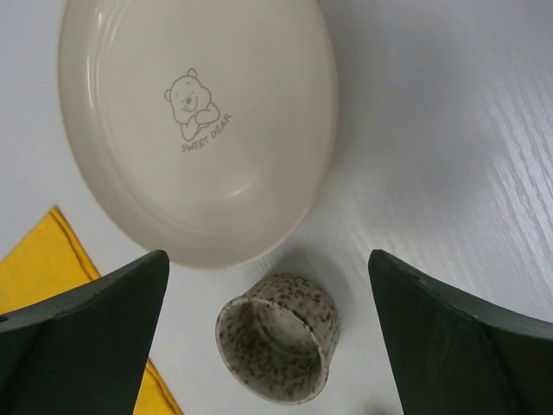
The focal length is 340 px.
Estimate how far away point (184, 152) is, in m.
0.23
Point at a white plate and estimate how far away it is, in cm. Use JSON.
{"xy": [199, 103], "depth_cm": 21.2}
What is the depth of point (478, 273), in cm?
17.1
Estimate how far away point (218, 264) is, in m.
0.21
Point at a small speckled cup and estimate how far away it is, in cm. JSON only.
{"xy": [277, 332], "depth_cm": 23.0}
